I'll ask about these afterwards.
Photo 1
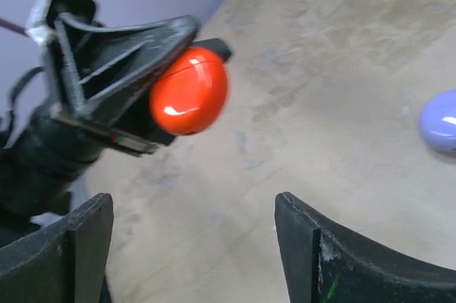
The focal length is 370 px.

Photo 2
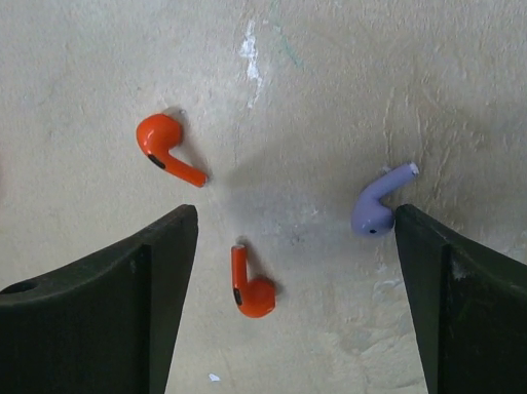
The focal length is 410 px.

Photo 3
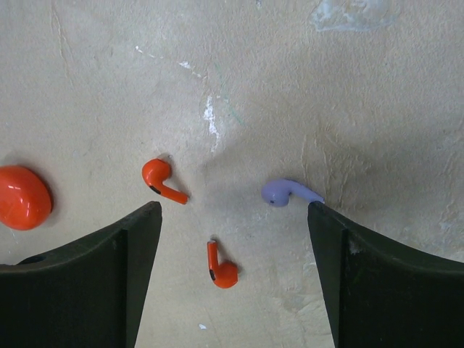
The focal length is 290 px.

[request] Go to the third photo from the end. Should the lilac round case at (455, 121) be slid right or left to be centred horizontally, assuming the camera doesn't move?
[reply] left
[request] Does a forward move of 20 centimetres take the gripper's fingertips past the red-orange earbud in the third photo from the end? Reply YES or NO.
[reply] YES
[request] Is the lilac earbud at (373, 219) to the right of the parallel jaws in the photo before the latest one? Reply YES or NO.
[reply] YES
